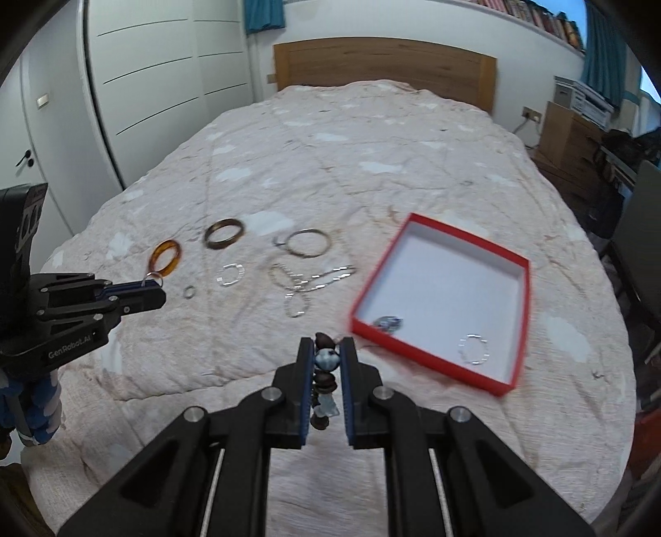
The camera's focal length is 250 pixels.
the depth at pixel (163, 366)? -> ~0.265 m
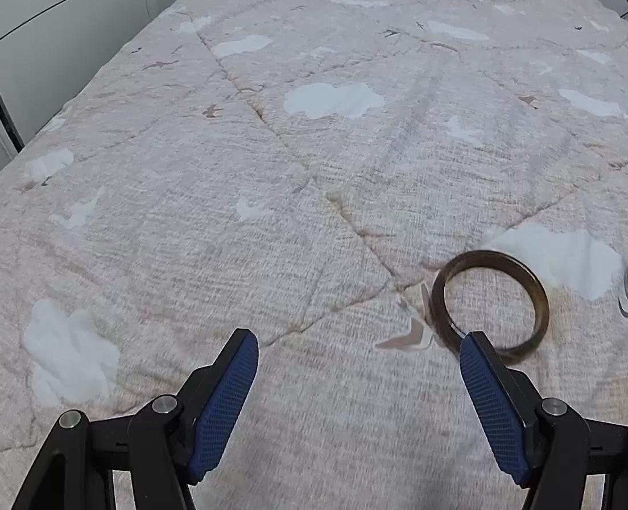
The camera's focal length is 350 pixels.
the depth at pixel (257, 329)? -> ~0.192 m
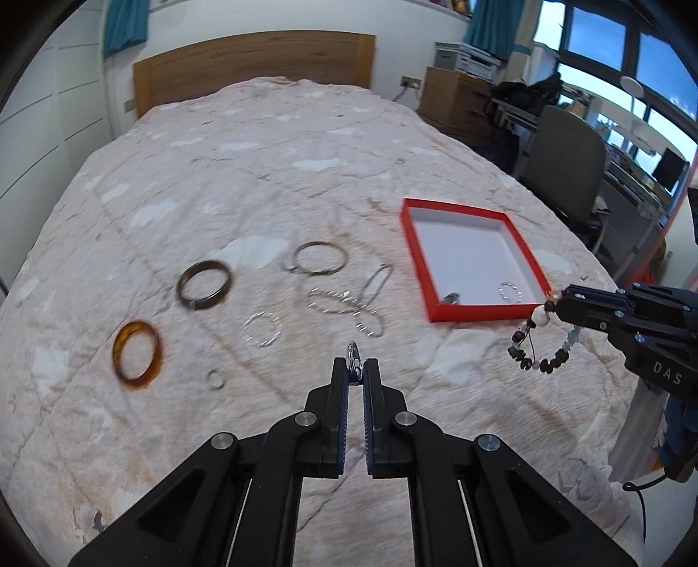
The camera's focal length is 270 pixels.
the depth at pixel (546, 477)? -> ~0.180 m
